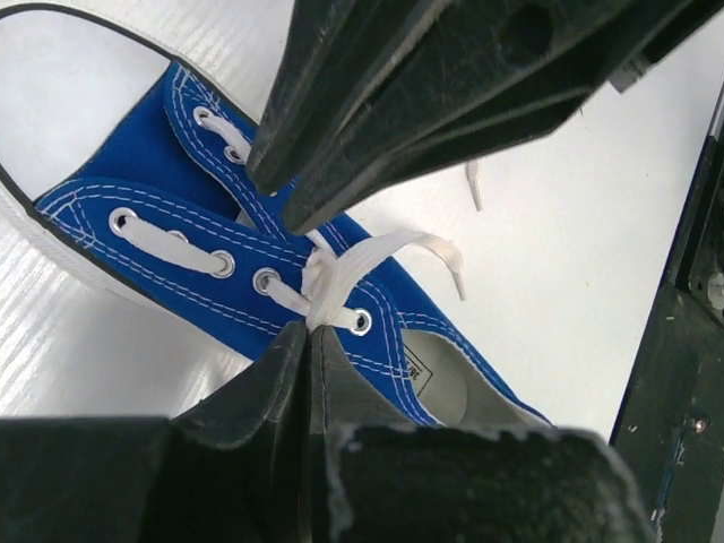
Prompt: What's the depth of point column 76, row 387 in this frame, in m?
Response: 0.178 m.

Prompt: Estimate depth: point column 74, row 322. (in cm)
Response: Point column 74, row 322 sits about 17.9 cm away.

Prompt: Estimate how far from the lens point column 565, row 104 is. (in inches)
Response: It's 4.9 in away.

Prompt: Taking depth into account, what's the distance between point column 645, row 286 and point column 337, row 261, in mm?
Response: Roughly 291 mm.

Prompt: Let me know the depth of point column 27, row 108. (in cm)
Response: Close to 14.3 cm.

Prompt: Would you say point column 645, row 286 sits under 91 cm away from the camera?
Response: yes

